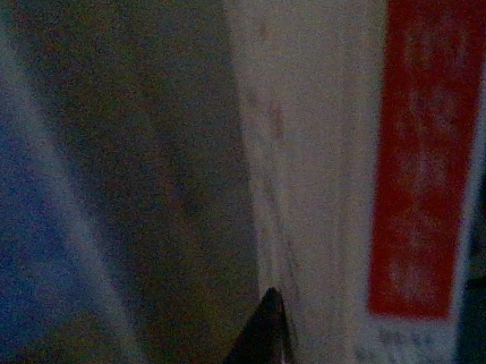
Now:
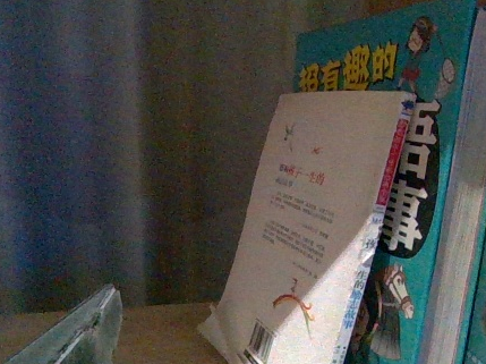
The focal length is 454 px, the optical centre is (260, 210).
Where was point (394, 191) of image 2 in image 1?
out of view
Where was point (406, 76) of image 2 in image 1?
out of view
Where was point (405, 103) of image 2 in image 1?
out of view
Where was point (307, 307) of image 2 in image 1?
out of view
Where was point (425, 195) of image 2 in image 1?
out of view
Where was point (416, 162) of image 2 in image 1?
out of view
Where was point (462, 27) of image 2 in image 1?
out of view
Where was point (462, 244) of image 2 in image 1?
out of view
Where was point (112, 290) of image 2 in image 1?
on the gripper
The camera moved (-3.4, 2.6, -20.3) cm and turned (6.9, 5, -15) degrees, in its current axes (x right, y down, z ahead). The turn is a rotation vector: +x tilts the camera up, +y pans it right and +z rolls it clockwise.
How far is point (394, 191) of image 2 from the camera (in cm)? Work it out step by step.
In image 1: out of view, so can't triangulate
Depth by eye ≈ 26.1 cm
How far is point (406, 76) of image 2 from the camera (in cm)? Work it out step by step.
In image 1: out of view, so can't triangulate
Depth by eye ≈ 25.3 cm
